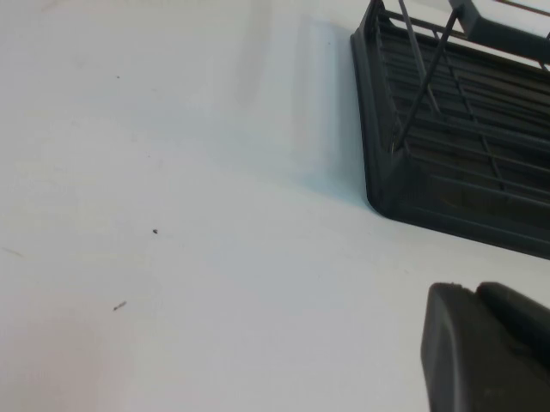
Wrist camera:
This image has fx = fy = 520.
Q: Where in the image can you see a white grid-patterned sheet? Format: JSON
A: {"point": null}
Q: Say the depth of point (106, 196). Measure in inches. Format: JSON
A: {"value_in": 12.3}
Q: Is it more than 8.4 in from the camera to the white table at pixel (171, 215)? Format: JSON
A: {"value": true}
